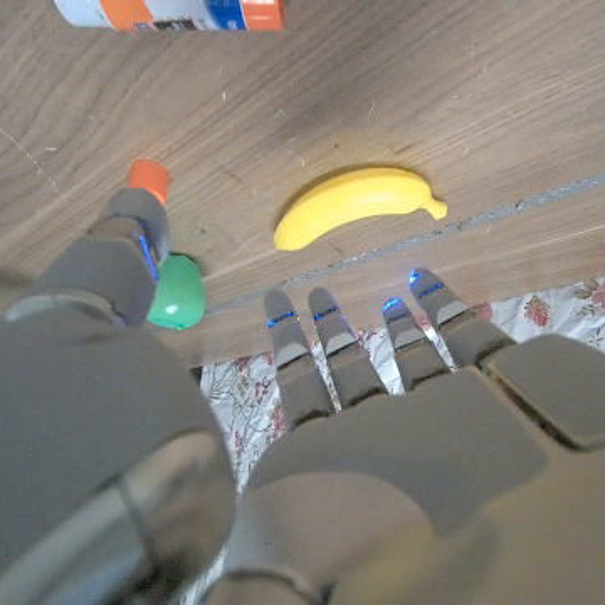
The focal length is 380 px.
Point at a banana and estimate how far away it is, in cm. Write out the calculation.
Position in the image: (370, 192)
Opposite edges: (283, 219), (430, 187)
Apparent size = sqrt((430 - 283)**2 + (219 - 187)**2) = 150 px
Actual size ~ 12.9 cm
Distance = focal length * actual size / apparent size = 380 * 12.9 / 150 = 32.7 cm
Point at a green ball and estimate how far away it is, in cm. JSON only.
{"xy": [178, 303], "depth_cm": 39.9}
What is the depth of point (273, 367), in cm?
86.4
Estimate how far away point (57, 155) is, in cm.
28.0
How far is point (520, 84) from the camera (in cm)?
24.3
